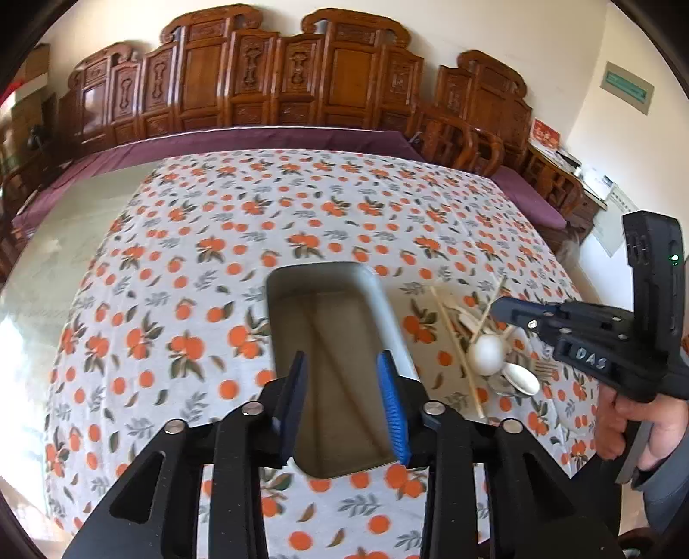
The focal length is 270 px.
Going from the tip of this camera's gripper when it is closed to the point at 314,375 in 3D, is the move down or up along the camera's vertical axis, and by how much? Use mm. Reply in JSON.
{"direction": "down", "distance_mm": 51}

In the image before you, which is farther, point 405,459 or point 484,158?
point 484,158

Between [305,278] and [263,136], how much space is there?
35.70 inches

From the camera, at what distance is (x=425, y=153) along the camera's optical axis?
100.5 centimetres

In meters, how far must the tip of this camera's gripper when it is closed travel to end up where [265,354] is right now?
0.167

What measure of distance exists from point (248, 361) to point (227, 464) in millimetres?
220

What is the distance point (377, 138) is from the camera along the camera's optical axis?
1040mm

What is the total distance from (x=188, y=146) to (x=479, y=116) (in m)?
1.479

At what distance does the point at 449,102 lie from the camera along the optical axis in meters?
1.061

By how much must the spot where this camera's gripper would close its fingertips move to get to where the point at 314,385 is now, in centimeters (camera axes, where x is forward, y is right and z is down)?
(12.8, -3.0, 6.1)

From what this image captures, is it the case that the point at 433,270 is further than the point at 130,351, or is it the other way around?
the point at 433,270

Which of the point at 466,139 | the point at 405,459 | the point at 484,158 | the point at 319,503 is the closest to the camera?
the point at 405,459

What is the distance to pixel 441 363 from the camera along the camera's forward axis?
0.975 feet

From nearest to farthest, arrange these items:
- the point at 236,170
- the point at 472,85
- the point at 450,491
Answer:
the point at 450,491, the point at 236,170, the point at 472,85

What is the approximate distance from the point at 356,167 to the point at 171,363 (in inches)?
21.80

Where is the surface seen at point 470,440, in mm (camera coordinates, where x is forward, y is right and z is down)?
(65, 38, 45)

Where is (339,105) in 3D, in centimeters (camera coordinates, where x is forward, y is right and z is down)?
(103.3, -2.4, -89.1)

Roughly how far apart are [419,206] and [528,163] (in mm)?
1375

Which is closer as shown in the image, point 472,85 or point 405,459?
point 405,459

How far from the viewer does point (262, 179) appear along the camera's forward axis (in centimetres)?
48.4

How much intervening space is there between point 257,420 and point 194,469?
0.029 meters

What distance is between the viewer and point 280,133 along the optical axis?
946mm

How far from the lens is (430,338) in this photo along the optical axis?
12.53 inches

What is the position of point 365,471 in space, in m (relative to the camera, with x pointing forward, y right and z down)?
(0.210, 0.020, 0.170)

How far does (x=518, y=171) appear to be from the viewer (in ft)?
4.222

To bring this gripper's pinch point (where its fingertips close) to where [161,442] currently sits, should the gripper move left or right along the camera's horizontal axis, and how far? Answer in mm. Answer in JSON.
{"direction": "left", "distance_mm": 57}

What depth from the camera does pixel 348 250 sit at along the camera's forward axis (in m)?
0.392
